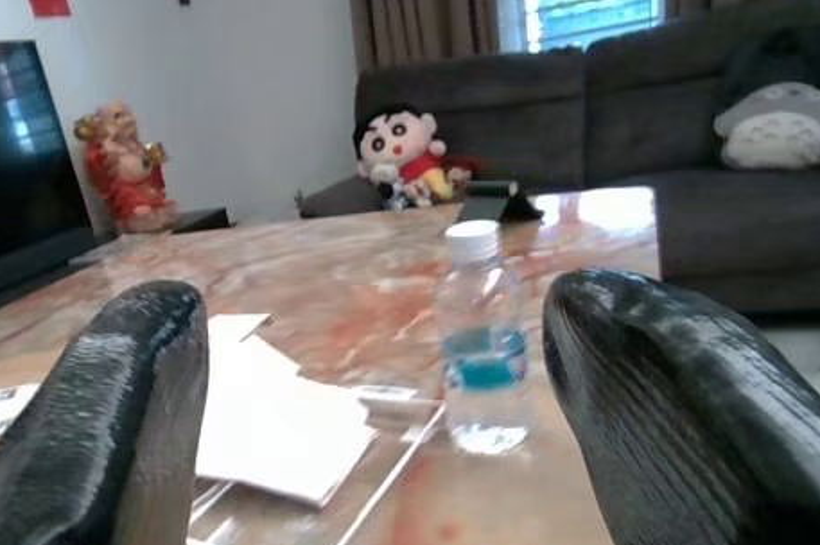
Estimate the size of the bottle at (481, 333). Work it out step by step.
Physical span ≈ 13.8 cm
Endpoints: (471, 221), (492, 454)
Span in pixels = √((492 - 471)² + (454 - 221)²) = 234 px
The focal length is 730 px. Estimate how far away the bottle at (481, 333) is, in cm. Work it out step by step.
Distance from the camera = focal length × physical span / span in pixels = 730 × 13.8 / 234 = 43.1 cm
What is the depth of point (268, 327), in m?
0.731
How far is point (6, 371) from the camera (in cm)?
71.8
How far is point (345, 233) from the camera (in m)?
1.070
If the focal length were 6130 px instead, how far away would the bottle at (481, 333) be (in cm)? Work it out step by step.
Distance from the camera = focal length × physical span / span in pixels = 6130 × 13.8 / 234 = 361.5 cm
